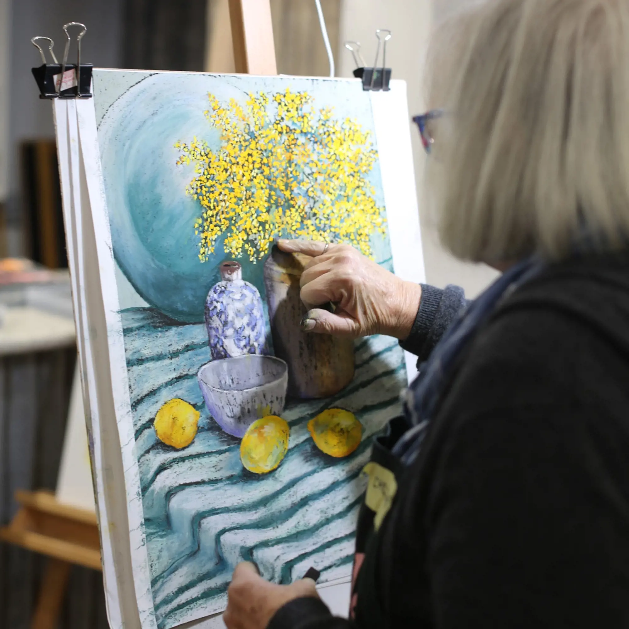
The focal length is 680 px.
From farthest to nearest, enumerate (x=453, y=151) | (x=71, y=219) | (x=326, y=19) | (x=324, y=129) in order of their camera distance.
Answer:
(x=326, y=19) → (x=324, y=129) → (x=71, y=219) → (x=453, y=151)

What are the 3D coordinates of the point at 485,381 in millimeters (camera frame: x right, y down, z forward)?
(123, 48, 490)

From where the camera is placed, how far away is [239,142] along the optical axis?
1.00 metres

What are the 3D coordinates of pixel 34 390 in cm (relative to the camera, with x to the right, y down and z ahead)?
(-88, 24, 214)

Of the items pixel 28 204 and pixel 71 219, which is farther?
pixel 28 204

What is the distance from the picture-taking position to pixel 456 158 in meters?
0.59

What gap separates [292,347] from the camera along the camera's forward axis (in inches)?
40.4

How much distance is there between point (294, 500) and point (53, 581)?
1088 millimetres

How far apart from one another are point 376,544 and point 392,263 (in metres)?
0.58

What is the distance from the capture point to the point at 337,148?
1.08 meters

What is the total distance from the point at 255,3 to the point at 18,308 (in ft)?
5.67

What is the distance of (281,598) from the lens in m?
0.78

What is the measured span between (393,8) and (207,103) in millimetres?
912

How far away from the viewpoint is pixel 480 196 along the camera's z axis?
0.56 meters

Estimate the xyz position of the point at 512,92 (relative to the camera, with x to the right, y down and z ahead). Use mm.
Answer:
(160, -180, 552)

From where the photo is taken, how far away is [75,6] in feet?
13.4

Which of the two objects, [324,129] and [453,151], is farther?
[324,129]

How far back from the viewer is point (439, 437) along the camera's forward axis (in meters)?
0.52

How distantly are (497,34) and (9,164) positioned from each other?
12.8ft

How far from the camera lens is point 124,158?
913 mm

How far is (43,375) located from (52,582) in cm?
66

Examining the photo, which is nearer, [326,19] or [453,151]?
[453,151]

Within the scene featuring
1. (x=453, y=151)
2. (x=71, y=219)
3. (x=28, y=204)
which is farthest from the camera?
(x=28, y=204)
